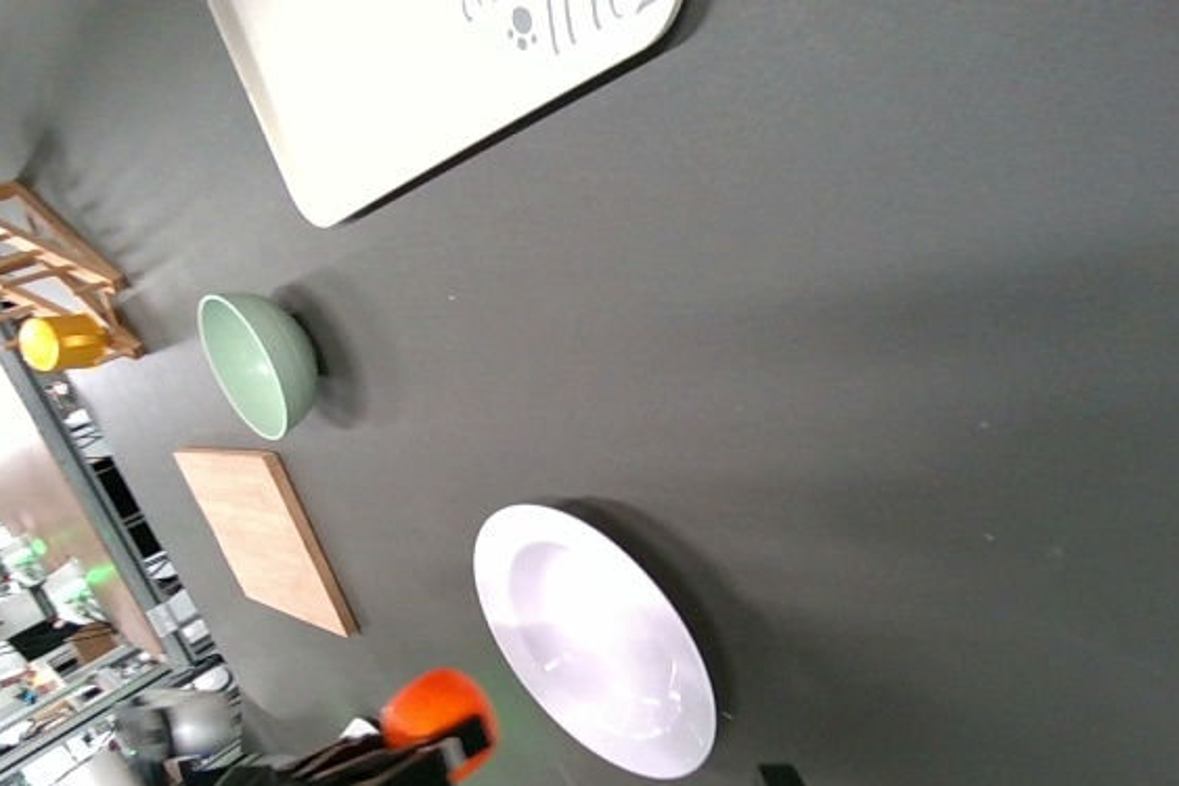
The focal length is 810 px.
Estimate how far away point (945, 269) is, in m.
0.314
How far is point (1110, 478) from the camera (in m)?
0.306
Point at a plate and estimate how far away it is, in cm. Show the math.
Position in the image: (599, 648)
Edge pixels: (495, 516), (696, 768)
Span in the image = √((696 - 495)² + (768 - 516)²) = 322 px
Real span ≈ 21.7 cm
Distance = focal length · real span / span in the image = 810 · 21.7 / 322 = 54.6 cm
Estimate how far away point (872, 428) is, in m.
0.368
